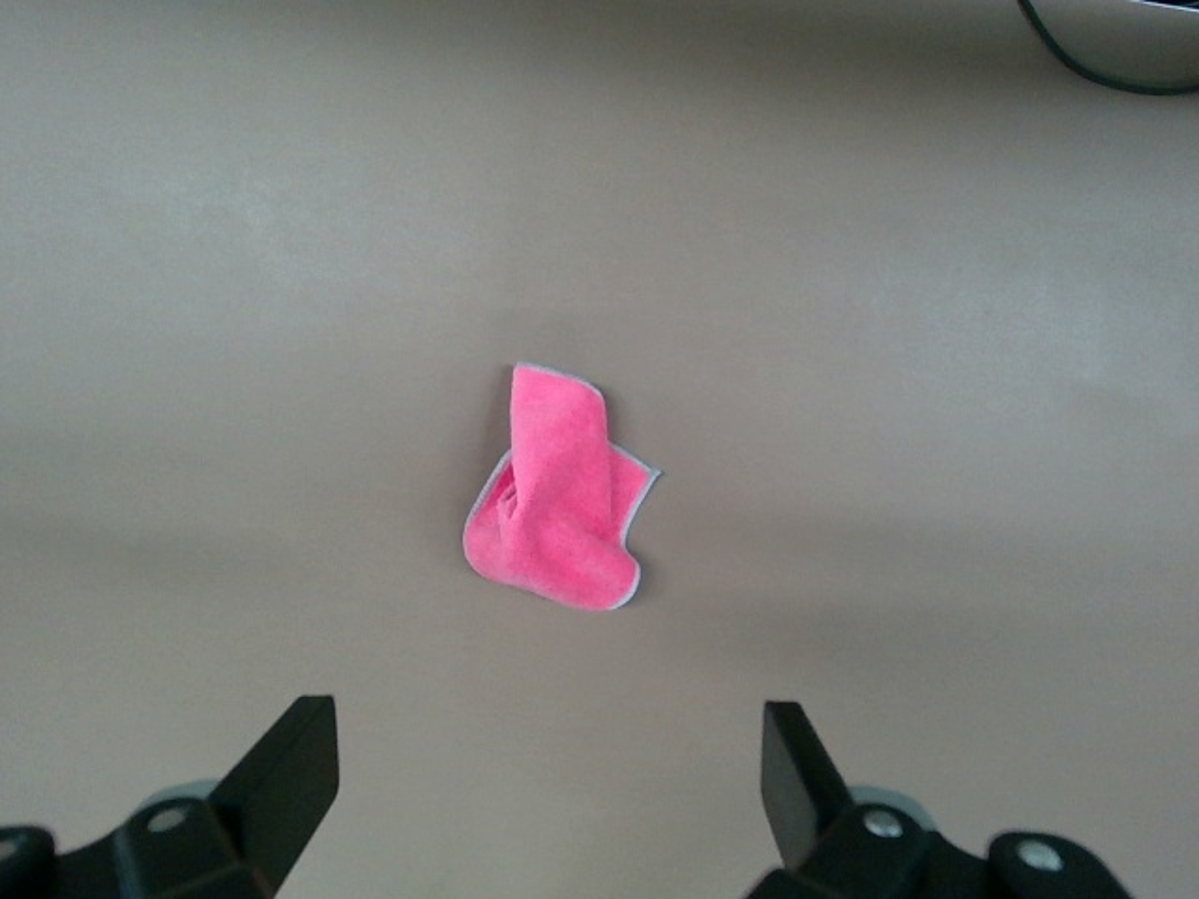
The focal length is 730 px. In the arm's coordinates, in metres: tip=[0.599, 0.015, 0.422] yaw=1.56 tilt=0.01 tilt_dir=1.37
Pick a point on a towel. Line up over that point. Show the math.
Towel: at (559, 501)
Where the gripper would land: (578, 470)
Offset right in the picture ≈ -0.015 m
Offset up in the picture ≈ -0.021 m
Picture right, in the arm's axes = (cos(yaw), sin(yaw)) = (cos(1.56), sin(1.56)) = (0.011, 1.000)
Picture up, in the arm's axes = (-sin(yaw), cos(yaw)) = (-1.000, 0.011)
Move = offset right * picture right + offset up * picture up = -0.015 * (0.011, 1.000) + (-0.021) * (-1.000, 0.011) = (0.021, -0.015) m
New position = tip + move = (0.599, 0.015) + (0.021, -0.015) = (0.620, 0.000) m
Length of the move = sqrt(0.021^2 + (-0.015)^2) = 0.026 m
Lined up before the move (within 0.02 m)? 0.026 >= 0.02, so no
